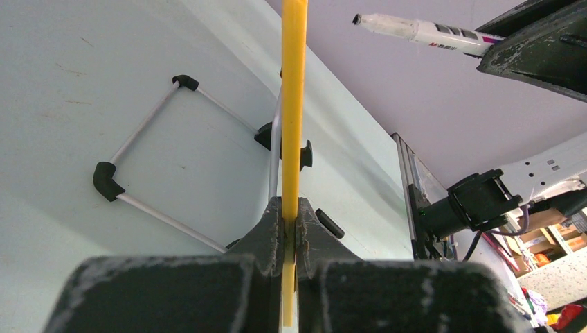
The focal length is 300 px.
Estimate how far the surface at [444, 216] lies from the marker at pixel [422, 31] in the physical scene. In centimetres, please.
45.4

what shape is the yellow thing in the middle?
long, thin and straight

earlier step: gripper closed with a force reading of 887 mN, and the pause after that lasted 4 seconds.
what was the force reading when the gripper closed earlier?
the force reading was 887 mN.

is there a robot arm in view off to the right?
yes, there's a white and black robot arm on the right side.

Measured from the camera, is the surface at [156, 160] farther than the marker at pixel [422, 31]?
Yes

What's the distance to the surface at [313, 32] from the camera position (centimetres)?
69.0

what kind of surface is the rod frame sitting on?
it's on a smooth, pale tabletop with a few faint marks.

